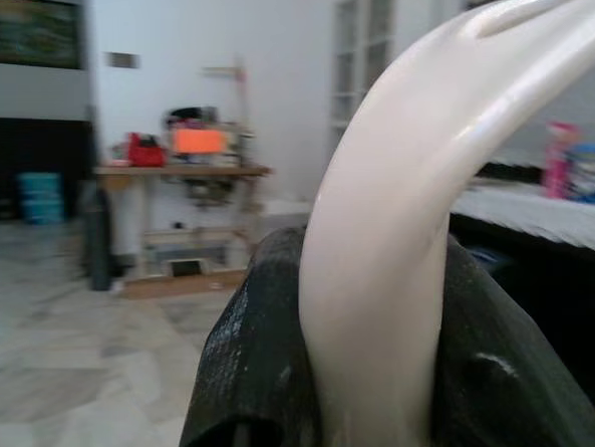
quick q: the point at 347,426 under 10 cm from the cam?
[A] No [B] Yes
[B] Yes

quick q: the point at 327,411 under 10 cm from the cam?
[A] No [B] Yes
[B] Yes

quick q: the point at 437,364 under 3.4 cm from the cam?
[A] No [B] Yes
[A] No

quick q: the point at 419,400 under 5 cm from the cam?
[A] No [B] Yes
[A] No

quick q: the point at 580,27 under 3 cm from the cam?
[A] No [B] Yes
[A] No

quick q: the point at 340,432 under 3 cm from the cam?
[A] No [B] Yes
[A] No

